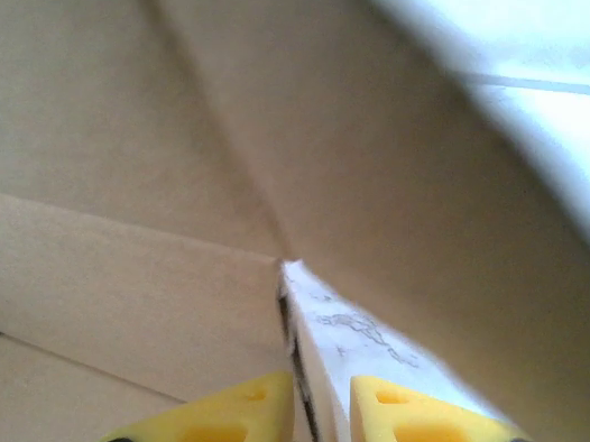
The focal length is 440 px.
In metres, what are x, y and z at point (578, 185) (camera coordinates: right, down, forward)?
(0.202, -0.025, 0.302)

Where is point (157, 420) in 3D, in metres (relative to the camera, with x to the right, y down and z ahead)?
(-0.022, 0.032, 0.071)

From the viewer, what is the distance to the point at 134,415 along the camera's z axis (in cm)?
27.2

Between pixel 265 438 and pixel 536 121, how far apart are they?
361mm

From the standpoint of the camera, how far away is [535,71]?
1.248 feet

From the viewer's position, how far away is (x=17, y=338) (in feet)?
1.026

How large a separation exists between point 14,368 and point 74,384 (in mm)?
49

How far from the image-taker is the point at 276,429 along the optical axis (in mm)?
68

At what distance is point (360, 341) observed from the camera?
0.878ft

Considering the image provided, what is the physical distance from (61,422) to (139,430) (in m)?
0.255

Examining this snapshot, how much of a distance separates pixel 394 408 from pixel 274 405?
20 millimetres

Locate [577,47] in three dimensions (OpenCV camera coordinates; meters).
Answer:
(0.238, -0.146, 0.357)

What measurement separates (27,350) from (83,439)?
0.085 meters

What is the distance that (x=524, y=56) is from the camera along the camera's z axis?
1.247 feet

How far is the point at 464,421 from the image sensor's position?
68mm

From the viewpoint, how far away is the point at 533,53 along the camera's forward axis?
375 millimetres

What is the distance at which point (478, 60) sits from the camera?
398 mm
